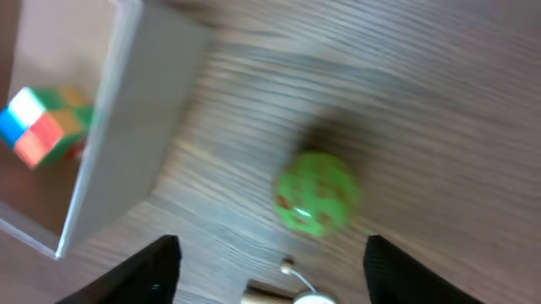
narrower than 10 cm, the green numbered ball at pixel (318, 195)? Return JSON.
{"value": true}

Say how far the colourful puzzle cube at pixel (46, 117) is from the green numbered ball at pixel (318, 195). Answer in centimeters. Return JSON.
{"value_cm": 23.1}

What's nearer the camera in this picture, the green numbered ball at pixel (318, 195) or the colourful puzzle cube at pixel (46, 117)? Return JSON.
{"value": "green numbered ball"}

